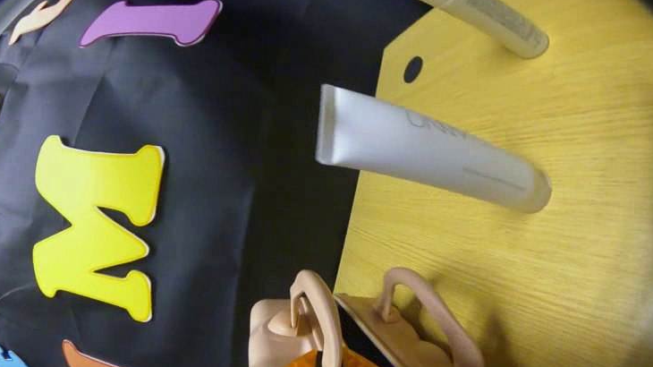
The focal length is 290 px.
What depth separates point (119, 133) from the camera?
38.4 centimetres

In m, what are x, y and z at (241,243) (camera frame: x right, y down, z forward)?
(-0.131, 0.102, 0.414)

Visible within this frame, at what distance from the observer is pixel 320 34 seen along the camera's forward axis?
47.6cm

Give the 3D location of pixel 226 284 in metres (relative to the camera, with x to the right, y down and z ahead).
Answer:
(-0.161, 0.176, 0.403)

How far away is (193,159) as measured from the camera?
409mm

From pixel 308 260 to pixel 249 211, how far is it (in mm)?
129

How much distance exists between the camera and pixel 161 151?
1.300 feet

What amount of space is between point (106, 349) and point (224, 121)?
550 millimetres

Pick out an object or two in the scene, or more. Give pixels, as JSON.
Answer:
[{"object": "suitcase", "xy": [428, 362]}]

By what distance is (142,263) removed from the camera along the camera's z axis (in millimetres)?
378

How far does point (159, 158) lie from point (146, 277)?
22.0cm

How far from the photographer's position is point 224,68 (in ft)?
1.406

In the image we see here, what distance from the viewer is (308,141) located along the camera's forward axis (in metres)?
0.453

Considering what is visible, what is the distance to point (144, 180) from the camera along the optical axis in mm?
388

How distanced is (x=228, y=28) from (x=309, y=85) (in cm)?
21.0
